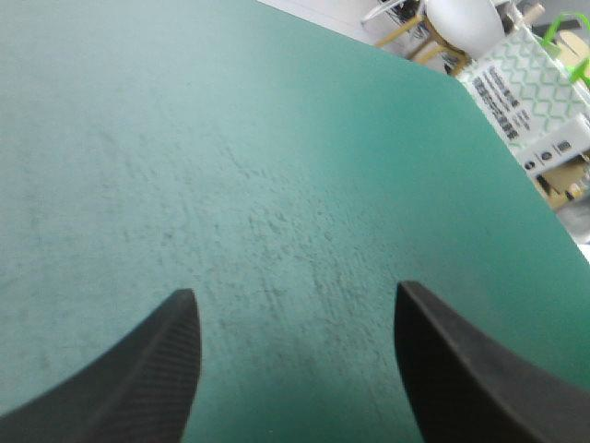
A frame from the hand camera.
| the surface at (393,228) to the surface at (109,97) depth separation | 0.129 meters. |
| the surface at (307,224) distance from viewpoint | 0.389 meters. |
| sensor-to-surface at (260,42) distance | 0.520 meters. |
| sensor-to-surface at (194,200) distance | 0.328 meters. |
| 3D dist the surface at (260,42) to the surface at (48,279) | 0.367 meters. |
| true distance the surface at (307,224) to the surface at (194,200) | 0.105 meters. |
